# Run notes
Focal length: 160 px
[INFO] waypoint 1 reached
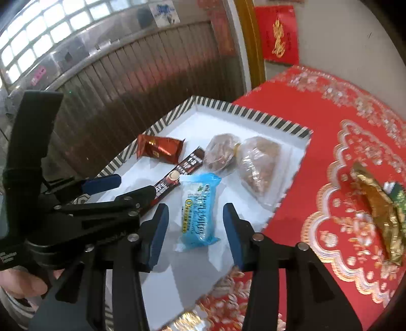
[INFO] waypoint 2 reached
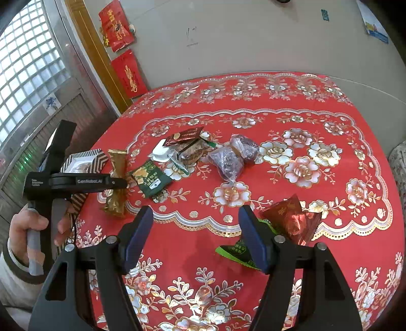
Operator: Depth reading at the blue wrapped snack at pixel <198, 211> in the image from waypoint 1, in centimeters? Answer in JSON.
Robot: {"result_cm": 15.0}
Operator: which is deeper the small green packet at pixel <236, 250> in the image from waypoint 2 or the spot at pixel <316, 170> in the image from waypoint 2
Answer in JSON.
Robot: {"result": "spot at pixel <316, 170> in the image from waypoint 2"}
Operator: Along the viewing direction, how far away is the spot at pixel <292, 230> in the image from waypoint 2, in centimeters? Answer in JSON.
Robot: {"result_cm": 12.1}
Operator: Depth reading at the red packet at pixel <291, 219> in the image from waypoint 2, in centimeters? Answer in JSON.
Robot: {"result_cm": 12.8}
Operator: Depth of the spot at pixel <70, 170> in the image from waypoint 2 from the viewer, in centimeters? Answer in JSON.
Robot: {"result_cm": 42.5}
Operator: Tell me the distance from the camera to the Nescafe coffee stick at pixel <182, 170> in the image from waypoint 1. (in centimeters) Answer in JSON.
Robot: {"result_cm": 20.7}
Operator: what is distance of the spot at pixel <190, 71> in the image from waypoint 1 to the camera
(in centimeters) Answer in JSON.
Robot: {"result_cm": 43.1}
